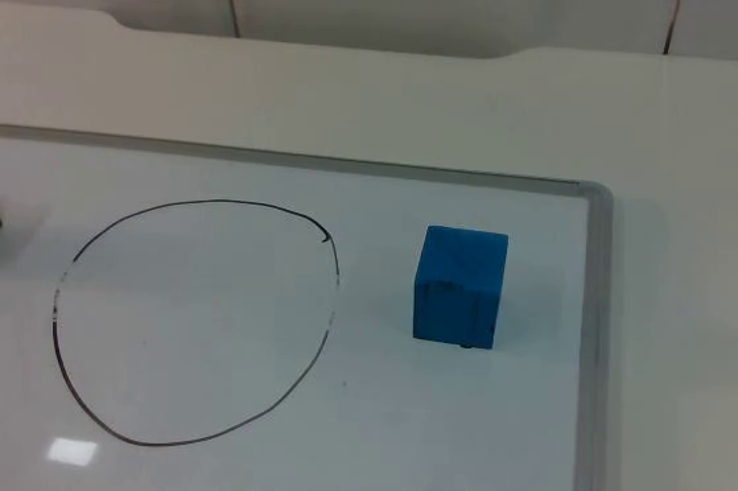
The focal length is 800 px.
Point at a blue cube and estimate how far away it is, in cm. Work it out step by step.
Position in the image: (460, 285)
Opposite edges: (449, 344), (467, 229)
Size in pixels = √((467 - 449)² + (344 - 229)²) = 116 px
True size ≈ 7.0 cm
Distance from the camera = focal length × true size / size in pixels = 800 × 7.0 / 116 = 48.3 cm
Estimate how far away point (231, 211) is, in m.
0.578
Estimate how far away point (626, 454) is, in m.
0.447
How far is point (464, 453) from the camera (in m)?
0.443
